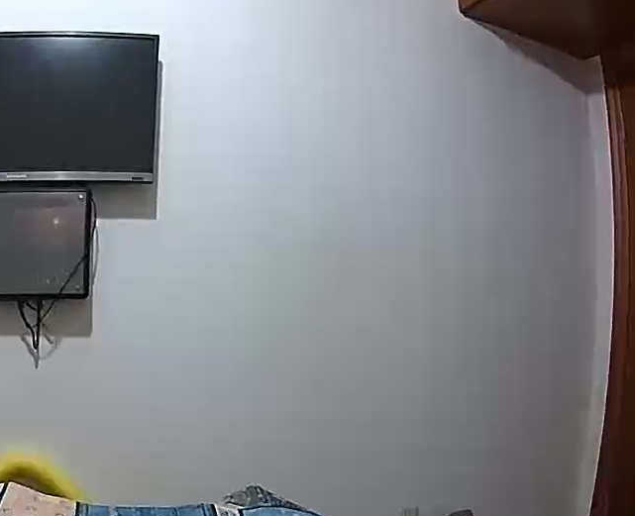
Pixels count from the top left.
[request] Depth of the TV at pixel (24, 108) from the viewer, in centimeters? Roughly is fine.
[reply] Approximately 145 centimeters.
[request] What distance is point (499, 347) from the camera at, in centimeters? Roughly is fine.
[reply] Its depth is about 205 centimeters.
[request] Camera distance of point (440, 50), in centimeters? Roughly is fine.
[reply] Roughly 204 centimeters from the viewpoint.
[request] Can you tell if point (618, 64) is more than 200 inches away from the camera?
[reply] No.
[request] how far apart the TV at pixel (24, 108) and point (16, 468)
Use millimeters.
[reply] roughly 984 millimeters
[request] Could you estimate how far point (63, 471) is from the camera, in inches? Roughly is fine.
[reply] It's about 58 inches away.
